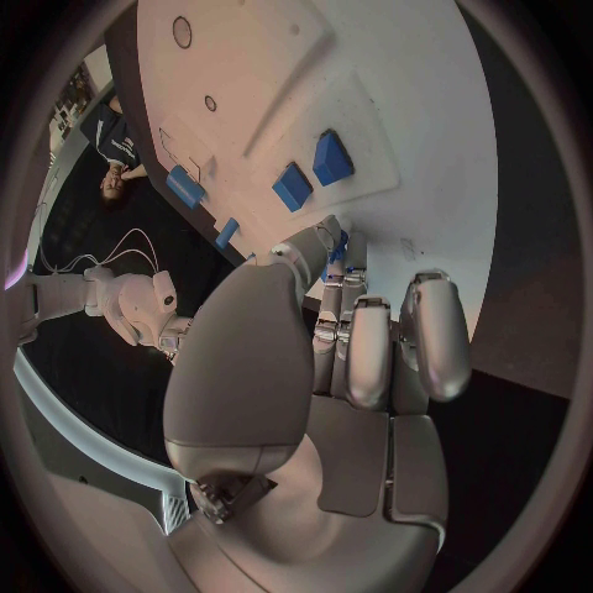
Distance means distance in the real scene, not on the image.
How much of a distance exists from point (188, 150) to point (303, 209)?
0.450ft

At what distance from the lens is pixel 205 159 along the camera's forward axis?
14.0cm

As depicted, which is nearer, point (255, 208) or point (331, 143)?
point (331, 143)

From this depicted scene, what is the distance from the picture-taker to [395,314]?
191 millimetres

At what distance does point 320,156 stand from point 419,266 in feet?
0.330

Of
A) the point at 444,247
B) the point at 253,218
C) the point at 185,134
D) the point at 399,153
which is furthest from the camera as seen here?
the point at 253,218

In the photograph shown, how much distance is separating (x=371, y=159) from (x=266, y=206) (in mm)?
124

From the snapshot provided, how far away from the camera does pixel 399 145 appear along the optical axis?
0.061 metres

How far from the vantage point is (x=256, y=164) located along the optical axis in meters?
0.123

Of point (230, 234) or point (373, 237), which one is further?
point (230, 234)

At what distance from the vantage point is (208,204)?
0.844ft

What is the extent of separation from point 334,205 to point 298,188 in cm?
3.2

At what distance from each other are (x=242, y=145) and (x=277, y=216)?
2.90 inches

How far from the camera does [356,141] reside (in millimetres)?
69

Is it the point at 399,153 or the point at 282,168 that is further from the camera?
the point at 282,168

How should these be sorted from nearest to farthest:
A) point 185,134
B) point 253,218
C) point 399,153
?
1. point 399,153
2. point 185,134
3. point 253,218

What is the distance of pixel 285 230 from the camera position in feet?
0.618

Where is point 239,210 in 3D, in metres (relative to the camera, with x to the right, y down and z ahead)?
(-0.079, -0.091, 0.203)

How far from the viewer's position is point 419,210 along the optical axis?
8.1 cm

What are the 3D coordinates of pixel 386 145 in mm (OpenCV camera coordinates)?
(43, -60, 64)

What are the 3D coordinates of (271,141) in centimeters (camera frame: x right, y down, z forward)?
(-1.9, -8.4, 9.4)

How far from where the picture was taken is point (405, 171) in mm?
69
